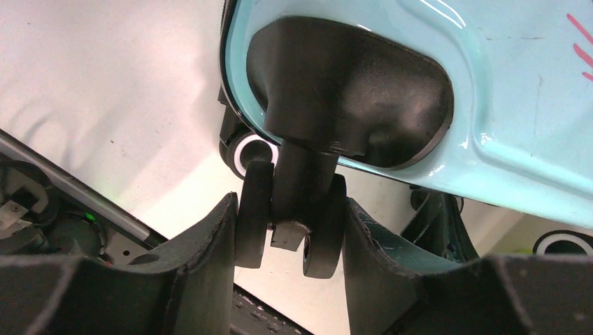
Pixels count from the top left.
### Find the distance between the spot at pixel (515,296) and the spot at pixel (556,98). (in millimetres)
That's roughly 136 millimetres.

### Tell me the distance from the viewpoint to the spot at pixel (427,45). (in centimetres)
Roughly 10.5 centimetres from the viewpoint.

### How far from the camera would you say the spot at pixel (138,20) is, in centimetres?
Roughly 27.2 centimetres from the viewpoint.

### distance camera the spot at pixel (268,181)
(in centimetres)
Depth: 12.5 centimetres.

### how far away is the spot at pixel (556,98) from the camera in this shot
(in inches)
It's 5.0 inches away.

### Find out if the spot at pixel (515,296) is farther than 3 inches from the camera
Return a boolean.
False

